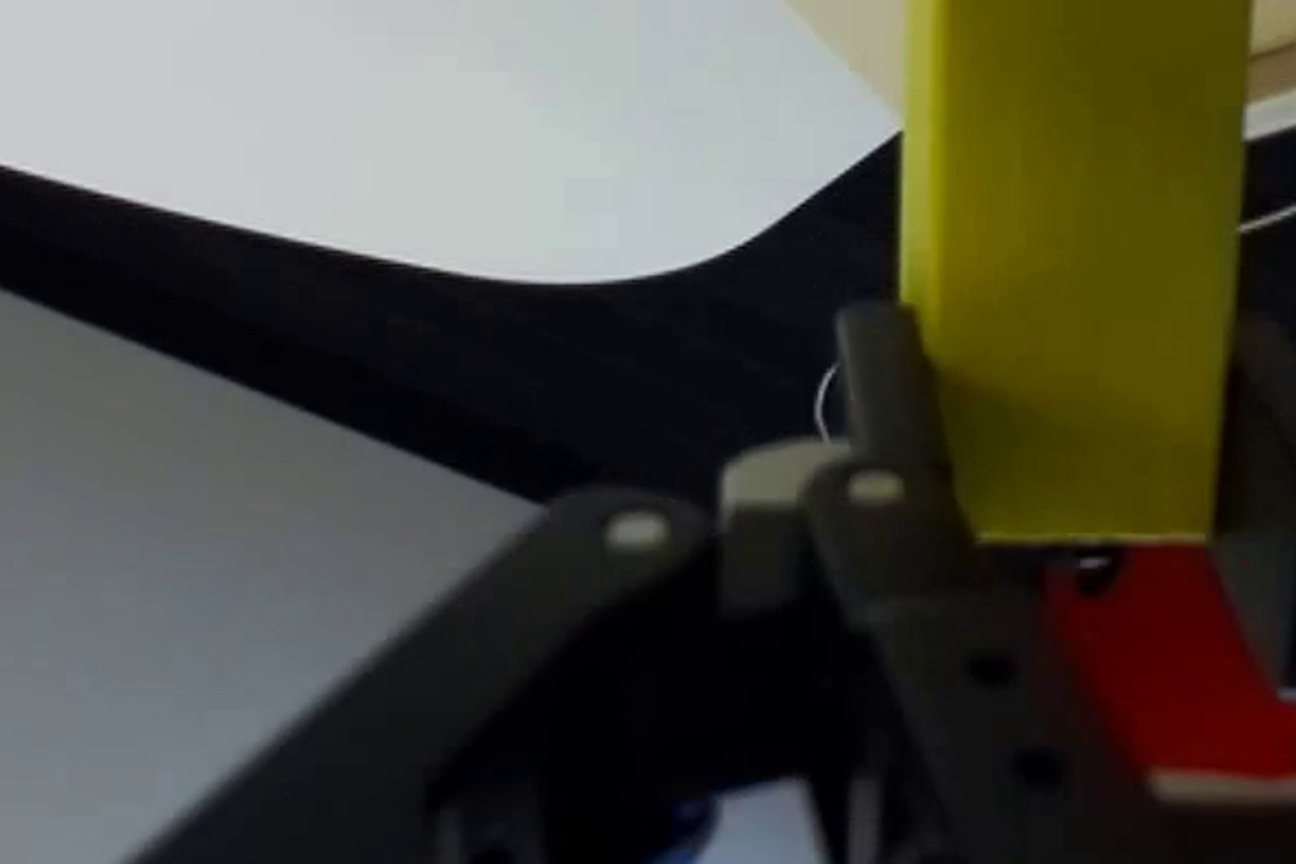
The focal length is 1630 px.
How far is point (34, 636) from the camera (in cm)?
196.9
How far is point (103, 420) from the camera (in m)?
2.113
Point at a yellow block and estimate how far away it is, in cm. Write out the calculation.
Location: (1083, 5)
Edge pixels: (901, 220), (1234, 229)
Size in the image = sqrt((1234 - 901)^2 + (229 - 220)^2) = 333 px
Physical size: about 3.2 cm
Distance from the camera = focal length * physical size / size in the image = 1630 * 3.2 / 333 = 15.7 cm
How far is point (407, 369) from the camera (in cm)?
226.8
